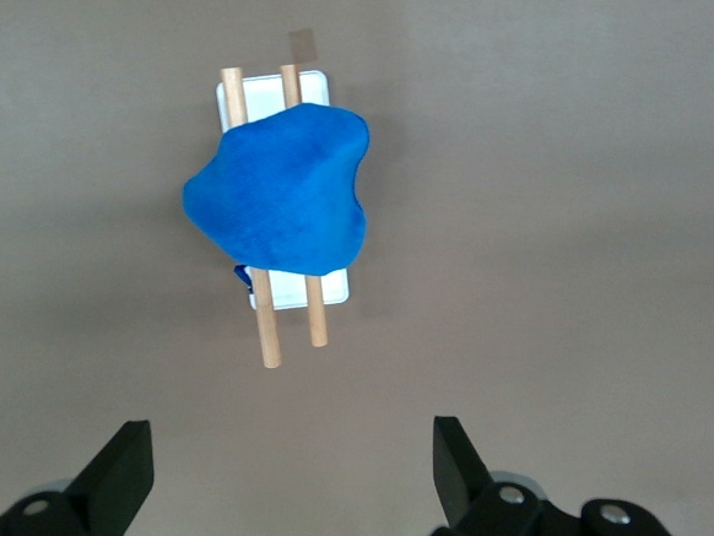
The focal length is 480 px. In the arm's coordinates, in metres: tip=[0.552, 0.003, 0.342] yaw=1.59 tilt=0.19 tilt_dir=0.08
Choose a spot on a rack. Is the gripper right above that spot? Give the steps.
Rack: at (269, 337)
Where the gripper would land: (308, 248)
Offset right in the image ≈ -0.034 m
Offset up in the image ≈ -0.073 m
Image right, in the arm's axes = (cos(yaw), sin(yaw)) = (cos(1.59), sin(1.59)) = (-0.019, 1.000)
Image up, in the arm's axes = (-sin(yaw), cos(yaw)) = (-1.000, -0.019)
Move = offset right · image right + offset up · image up = -0.034 · (-0.019, 1.000) + (-0.073) · (-1.000, -0.019) = (0.074, -0.033) m
New position = tip + move = (0.552, 0.003) + (0.074, -0.033) = (0.626, -0.030) m
Distance to move = √(0.074² + (-0.033)²) = 0.081 m
Lined up (within 0.02 m)? 0.081 ≥ 0.02, so no
